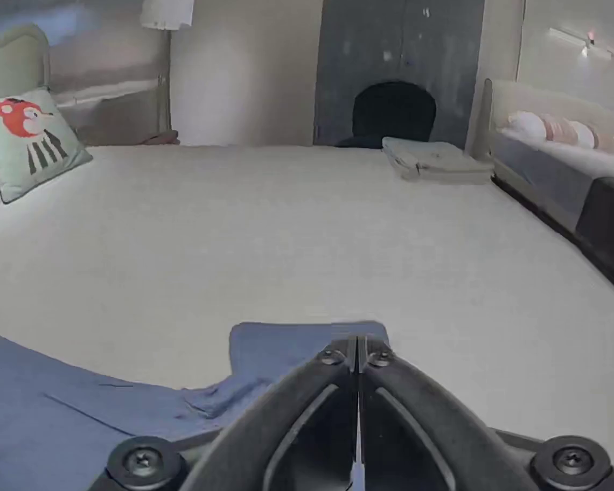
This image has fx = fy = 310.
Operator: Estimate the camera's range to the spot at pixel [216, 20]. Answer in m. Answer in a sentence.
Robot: From the viewpoint of this photo, the spot at pixel [216, 20] is 2.10 m away.
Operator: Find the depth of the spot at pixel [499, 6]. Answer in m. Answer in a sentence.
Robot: The distance between the lens and the spot at pixel [499, 6] is 1.76 m.
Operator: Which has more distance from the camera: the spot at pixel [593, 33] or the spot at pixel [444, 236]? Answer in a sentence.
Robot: Of the spot at pixel [444, 236] and the spot at pixel [593, 33], the camera is farther from the spot at pixel [593, 33].
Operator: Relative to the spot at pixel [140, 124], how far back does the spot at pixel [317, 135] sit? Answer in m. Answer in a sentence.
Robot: The range offset of the spot at pixel [317, 135] beyond the spot at pixel [140, 124] is 0.48 m.
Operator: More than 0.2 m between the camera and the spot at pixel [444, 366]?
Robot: Yes
